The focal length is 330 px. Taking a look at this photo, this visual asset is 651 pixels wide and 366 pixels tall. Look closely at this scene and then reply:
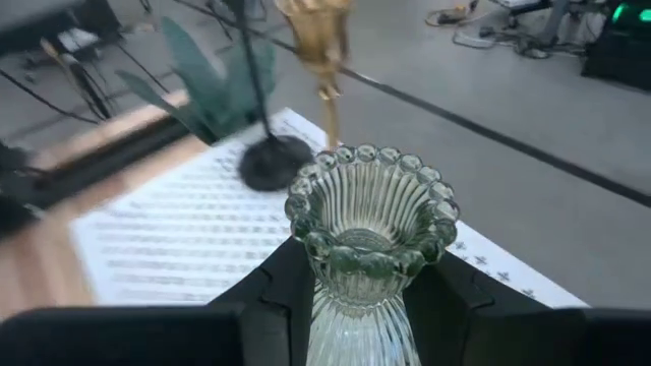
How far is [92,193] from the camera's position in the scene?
0.528 m

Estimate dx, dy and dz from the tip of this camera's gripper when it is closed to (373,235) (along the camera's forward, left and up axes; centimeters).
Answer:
(-0.9, -0.4, 0.3)

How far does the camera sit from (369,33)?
2.893 m

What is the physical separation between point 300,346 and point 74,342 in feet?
0.160

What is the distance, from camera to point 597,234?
52.44 inches

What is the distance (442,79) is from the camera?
7.414 ft

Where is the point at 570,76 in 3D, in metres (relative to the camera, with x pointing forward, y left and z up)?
(2.142, -1.602, 0.705)

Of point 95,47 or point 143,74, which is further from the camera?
point 95,47

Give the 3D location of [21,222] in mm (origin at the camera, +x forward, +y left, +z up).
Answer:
(491, 456, -57)

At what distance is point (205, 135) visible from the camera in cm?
37.4

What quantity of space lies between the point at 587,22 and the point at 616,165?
4.423ft

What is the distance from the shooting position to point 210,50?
2.940m

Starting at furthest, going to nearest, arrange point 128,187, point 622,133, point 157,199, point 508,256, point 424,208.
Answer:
point 622,133 > point 128,187 > point 157,199 > point 508,256 > point 424,208

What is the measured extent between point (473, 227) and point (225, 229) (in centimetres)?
136.9

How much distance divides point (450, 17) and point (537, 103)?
1397mm

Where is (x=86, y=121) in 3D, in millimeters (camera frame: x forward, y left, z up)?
(2325, 1697, 447)

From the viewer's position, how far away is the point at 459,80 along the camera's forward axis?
87.83 inches

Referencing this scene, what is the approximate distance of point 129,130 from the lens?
2.071 feet

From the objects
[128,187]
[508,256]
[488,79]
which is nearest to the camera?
[508,256]

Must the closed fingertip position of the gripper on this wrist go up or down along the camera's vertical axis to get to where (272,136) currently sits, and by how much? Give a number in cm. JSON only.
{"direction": "up", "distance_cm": 5.9}

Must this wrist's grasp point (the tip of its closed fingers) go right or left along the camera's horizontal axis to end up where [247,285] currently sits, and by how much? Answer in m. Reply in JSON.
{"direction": "left", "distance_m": 0.026}

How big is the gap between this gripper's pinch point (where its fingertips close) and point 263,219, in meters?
0.160

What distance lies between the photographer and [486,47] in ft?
8.276

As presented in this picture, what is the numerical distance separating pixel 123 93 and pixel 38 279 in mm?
2611

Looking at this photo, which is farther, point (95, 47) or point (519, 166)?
point (95, 47)

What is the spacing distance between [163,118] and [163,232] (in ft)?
1.474

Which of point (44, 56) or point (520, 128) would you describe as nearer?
point (520, 128)
